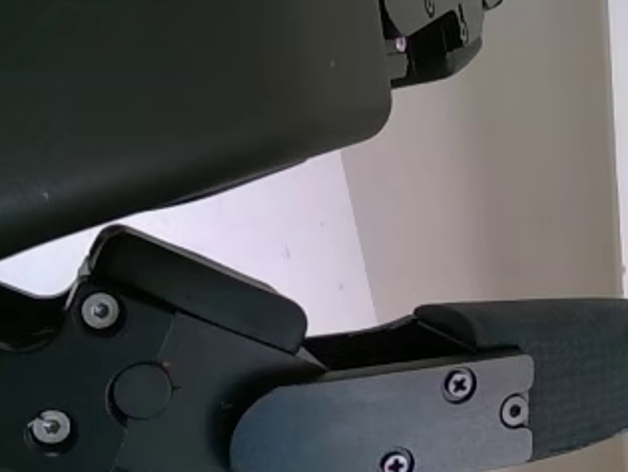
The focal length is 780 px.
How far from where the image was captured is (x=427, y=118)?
66.9 cm

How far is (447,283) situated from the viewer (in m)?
0.72

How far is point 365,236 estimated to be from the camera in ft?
2.37

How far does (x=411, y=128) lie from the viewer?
675mm

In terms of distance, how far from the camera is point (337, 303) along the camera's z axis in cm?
65.4

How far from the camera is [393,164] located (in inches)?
27.15
